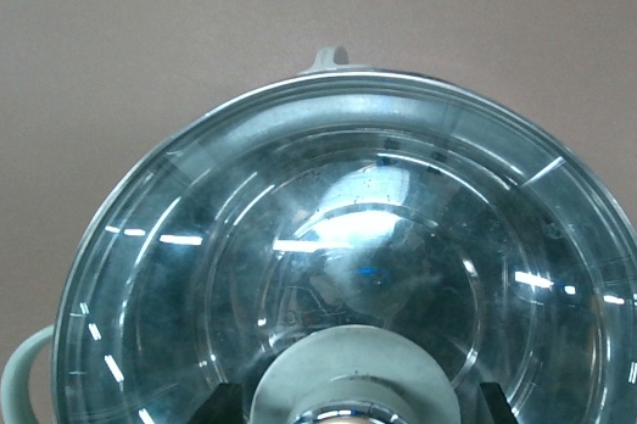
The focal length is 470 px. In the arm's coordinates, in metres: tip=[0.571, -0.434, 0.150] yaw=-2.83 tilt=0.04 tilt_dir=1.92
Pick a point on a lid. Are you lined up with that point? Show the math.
Lid: pixel (361, 327)
Where the gripper would land: (359, 399)
Gap right in the picture ≈ 0.002 m
Gap up in the picture ≈ 0.029 m
Picture right, in the arm's axes = (cos(yaw), sin(yaw)) = (cos(-2.83), sin(-2.83)) = (-0.952, -0.307)
Picture up, in the arm's axes = (-sin(yaw), cos(yaw)) = (0.307, -0.952)
Move = gap right × picture right + gap up × picture up = 0.002 × (-0.952, -0.307) + 0.029 × (0.307, -0.952) = (0.007, -0.028) m
Goal = tip + move = (0.571, -0.434) + (0.007, -0.028) = (0.578, -0.462) m
Distance to move = √(0.007² + (-0.028)²) = 0.029 m
Lined up (within 0.02 m)? 0.029 ≥ 0.02, so no
